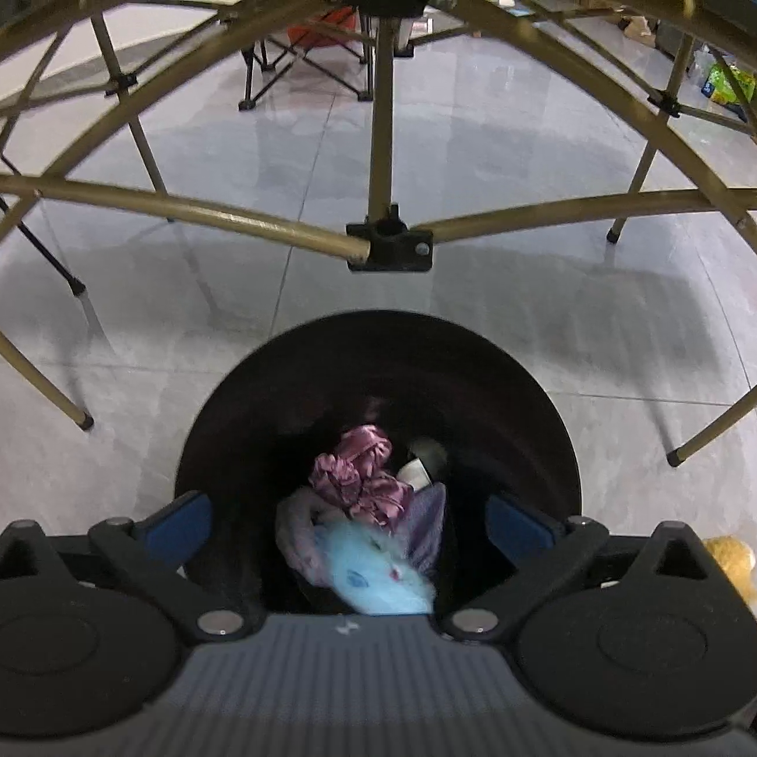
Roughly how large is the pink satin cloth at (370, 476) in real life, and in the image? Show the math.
Physical size ≈ 8.6 cm
Opposite edges: (333, 452), (409, 501)
Size in the image = √((409 - 333)² + (501 - 452)²) = 90 px
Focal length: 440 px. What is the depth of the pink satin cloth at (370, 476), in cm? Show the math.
Depth = focal length × physical size / size in the image = 440 × 8.6 / 90 = 42.0 cm
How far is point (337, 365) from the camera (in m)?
0.297
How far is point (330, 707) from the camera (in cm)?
4.2
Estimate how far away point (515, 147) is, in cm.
80.9
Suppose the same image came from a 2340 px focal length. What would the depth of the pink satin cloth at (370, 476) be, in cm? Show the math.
Depth = focal length × physical size / size in the image = 2340 × 8.6 / 90 = 223.6 cm
